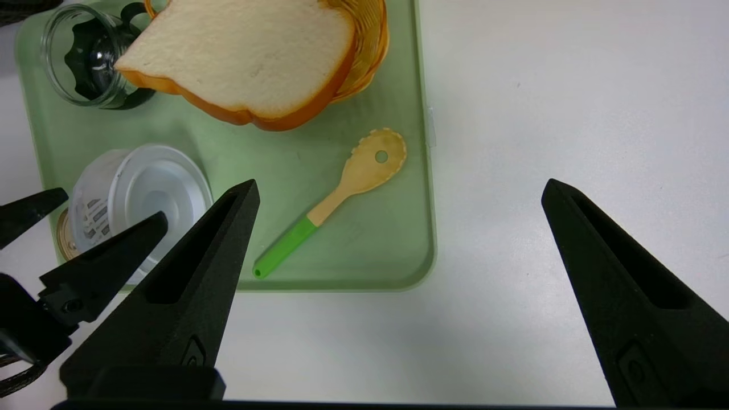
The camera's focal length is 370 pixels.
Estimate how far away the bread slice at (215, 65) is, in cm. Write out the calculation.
Real size ≈ 15.0 cm
Endpoints: (115, 65), (351, 65)
Apparent size = 351 - 115 = 236 px
Distance from the camera = focal length * real size / apparent size = 370 * 15.0 / 236 = 23.5 cm
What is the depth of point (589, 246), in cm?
9.1
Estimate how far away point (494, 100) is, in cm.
26.7
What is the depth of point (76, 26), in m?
0.299
